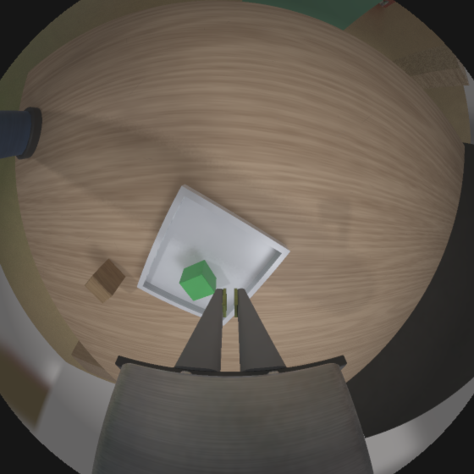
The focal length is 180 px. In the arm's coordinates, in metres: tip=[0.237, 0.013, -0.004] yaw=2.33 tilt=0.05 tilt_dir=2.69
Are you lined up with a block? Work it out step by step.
Block: at (198, 280)
Where the gripper would land: (227, 238)
Gap right in the picture ≈ -0.033 m
Gap up in the picture ≈ -0.036 m
Picture right, in the arm's axes = (cos(yaw), sin(yaw)) = (cos(2.33), sin(2.33)) = (-0.688, 0.725)
Picture up, in the arm's axes = (-sin(yaw), cos(yaw)) = (-0.725, -0.688)
Move = gap right × picture right + gap up × picture up = -0.033 × (-0.688, 0.725) + (-0.036) × (-0.725, -0.688) = (0.049, 0.001) m
New position = tip + move = (0.237, 0.013) + (0.049, 0.001) = (0.286, 0.014) m
Distance to move = √(0.049² + 0.001²) = 0.049 m
Lined up (within 0.02 m)? 0.049 ≥ 0.02, so no
